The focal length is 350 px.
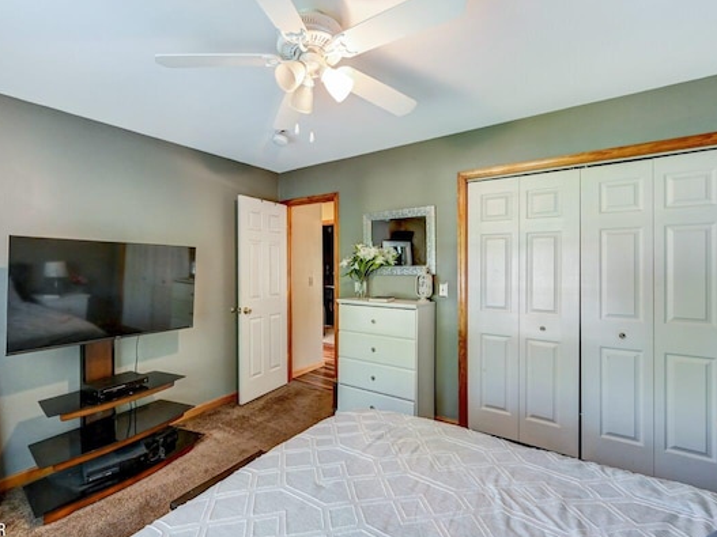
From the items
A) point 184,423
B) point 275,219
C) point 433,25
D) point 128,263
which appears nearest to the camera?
point 433,25

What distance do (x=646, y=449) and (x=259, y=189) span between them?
12.5ft

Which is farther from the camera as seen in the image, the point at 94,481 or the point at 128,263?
the point at 128,263

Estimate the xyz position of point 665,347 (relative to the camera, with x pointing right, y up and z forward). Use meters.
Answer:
(1.88, -0.48, 2.25)

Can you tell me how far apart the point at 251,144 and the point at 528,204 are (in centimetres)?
233

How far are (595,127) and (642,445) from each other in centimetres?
207

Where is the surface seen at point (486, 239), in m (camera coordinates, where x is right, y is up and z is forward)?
(1.00, 0.23, 2.80)

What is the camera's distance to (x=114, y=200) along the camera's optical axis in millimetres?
2578

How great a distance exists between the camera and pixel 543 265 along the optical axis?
2.60 m

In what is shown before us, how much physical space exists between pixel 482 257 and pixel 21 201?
10.6 feet

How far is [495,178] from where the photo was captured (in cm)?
277

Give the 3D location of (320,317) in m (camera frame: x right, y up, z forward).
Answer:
(-0.55, -0.68, 4.83)

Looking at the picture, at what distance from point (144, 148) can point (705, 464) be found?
4.37 metres

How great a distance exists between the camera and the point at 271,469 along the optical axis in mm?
1262

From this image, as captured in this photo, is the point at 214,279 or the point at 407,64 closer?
the point at 407,64

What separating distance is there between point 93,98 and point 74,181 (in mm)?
616

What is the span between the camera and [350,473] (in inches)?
49.5

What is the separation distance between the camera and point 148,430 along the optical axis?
232 centimetres

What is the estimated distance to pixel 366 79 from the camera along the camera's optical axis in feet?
5.09

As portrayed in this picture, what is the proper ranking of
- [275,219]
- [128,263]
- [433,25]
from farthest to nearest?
[275,219], [128,263], [433,25]

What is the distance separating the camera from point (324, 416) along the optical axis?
3.17 metres

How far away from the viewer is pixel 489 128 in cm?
276
